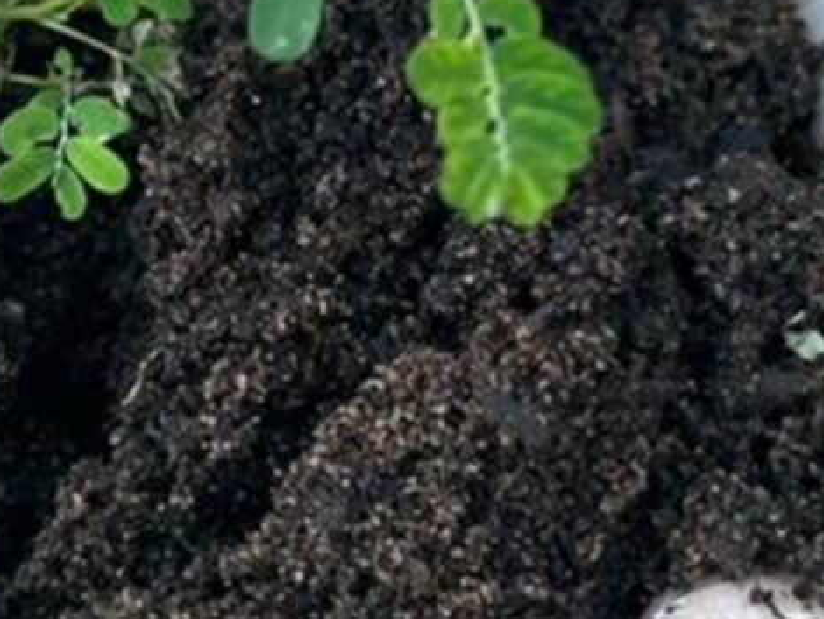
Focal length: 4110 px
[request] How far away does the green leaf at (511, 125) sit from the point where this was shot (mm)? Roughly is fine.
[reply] The camera is 447 mm from the green leaf at (511, 125).
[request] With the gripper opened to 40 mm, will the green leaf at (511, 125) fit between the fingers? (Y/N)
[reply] Y.
